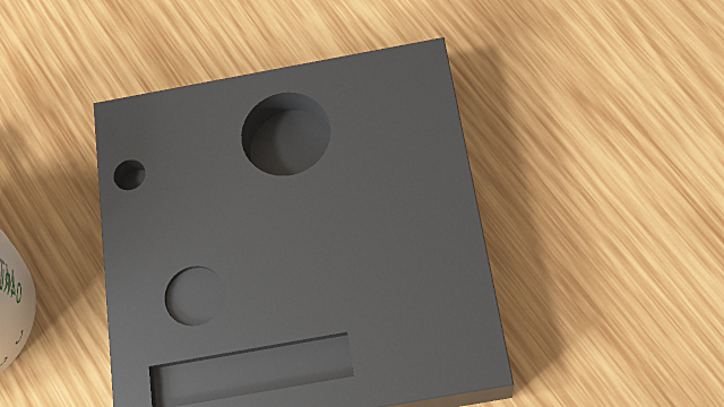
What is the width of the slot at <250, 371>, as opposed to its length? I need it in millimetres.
17 millimeters
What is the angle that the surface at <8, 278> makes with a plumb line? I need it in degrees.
5 degrees
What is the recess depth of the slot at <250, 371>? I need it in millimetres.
6 millimeters
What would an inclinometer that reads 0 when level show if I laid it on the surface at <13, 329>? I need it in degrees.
82 degrees
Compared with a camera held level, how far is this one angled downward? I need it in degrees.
70 degrees
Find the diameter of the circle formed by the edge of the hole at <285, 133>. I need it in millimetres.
37 millimeters
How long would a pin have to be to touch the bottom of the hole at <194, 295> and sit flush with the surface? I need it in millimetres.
3 millimeters
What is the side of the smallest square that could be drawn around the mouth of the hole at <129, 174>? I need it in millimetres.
14 millimeters
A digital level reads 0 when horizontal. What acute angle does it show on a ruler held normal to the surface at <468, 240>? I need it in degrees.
90 degrees
